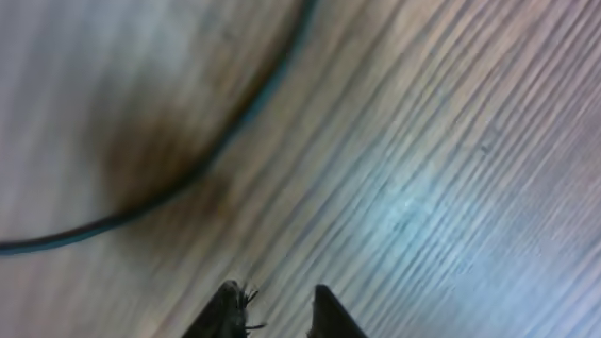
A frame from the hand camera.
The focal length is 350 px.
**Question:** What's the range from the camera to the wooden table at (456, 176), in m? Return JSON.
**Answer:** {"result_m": 0.136}

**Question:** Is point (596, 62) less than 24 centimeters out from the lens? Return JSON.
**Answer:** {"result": true}

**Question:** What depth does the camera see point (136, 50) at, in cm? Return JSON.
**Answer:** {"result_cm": 10.1}

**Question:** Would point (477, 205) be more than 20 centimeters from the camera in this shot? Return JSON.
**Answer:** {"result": false}

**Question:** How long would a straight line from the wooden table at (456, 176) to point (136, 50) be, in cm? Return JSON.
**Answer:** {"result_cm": 12.1}

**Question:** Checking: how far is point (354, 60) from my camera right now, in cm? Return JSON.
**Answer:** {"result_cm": 11.6}

